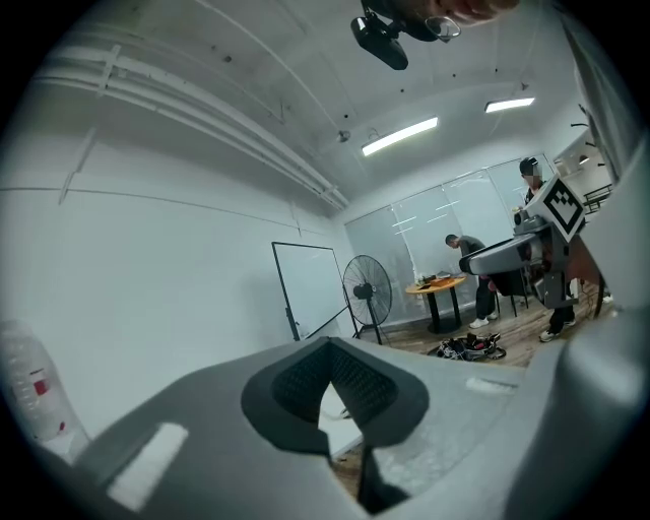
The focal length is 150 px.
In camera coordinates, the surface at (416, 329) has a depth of 2.19 metres.
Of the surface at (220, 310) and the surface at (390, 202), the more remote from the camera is the surface at (390, 202).
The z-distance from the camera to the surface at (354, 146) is 2.44 metres.
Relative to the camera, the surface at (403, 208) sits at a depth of 2.62 metres.
